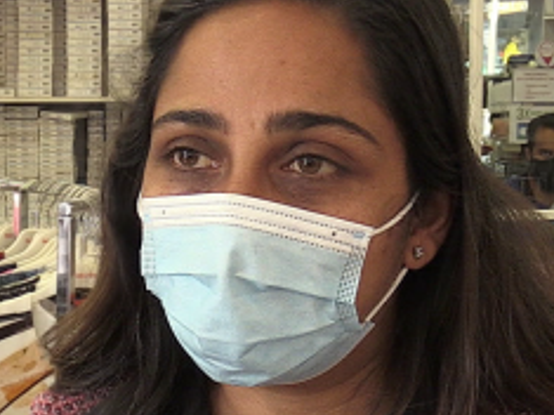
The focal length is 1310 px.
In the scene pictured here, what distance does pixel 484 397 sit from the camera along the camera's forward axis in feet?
3.69

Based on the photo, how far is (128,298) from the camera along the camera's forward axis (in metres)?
1.26

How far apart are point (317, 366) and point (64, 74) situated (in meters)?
4.34

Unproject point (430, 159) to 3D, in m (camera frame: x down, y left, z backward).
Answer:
(-0.04, -0.13, -1.13)

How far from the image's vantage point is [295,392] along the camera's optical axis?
1134mm

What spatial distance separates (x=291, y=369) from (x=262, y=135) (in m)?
0.20

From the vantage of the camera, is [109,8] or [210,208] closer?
[210,208]

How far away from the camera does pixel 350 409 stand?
114 cm

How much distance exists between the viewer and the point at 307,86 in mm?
1038

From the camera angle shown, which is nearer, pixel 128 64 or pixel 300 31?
pixel 300 31

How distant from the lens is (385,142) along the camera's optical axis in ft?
3.56

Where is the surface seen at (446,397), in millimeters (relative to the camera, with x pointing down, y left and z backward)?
(159, -141, -1122)

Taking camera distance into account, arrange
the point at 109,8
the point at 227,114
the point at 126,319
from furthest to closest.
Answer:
1. the point at 109,8
2. the point at 126,319
3. the point at 227,114

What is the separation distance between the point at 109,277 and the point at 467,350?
0.36 meters

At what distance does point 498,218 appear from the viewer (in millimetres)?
1220

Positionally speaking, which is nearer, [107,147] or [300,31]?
[300,31]

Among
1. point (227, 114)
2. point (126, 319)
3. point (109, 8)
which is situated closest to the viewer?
point (227, 114)

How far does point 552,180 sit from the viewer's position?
507 cm

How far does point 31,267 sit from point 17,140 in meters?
2.61

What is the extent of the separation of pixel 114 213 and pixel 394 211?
31cm

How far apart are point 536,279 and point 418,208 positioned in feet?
0.49

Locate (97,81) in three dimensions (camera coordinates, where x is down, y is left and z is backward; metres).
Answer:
(-0.51, 0.72, -5.26)

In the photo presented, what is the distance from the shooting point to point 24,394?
229 cm
